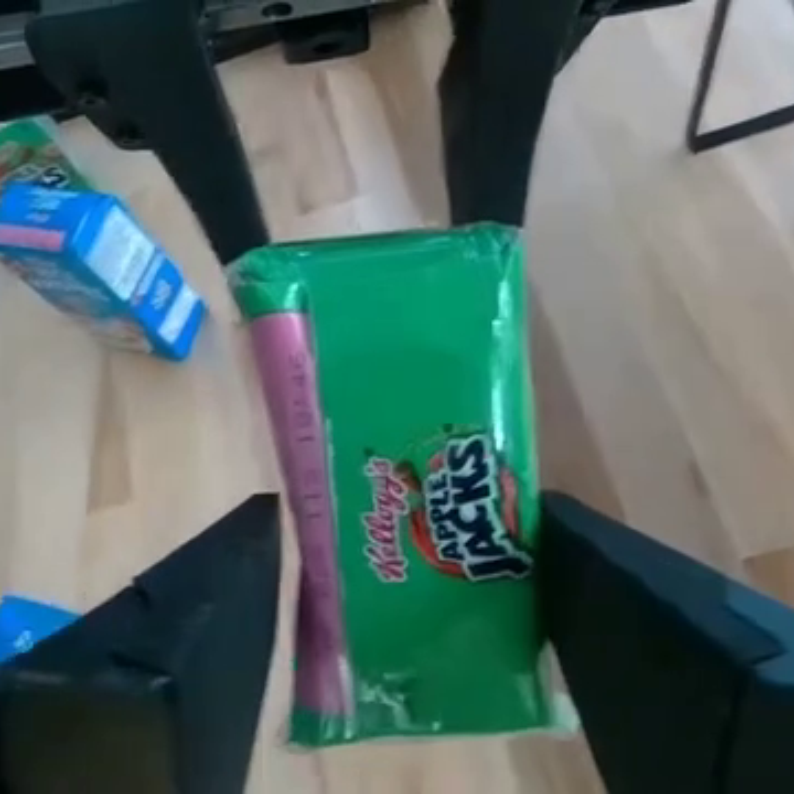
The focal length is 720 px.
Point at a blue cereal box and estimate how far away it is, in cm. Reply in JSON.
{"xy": [65, 234], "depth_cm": 36.7}
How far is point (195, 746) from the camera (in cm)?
6.7
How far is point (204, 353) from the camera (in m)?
0.47
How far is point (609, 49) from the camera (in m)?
0.49
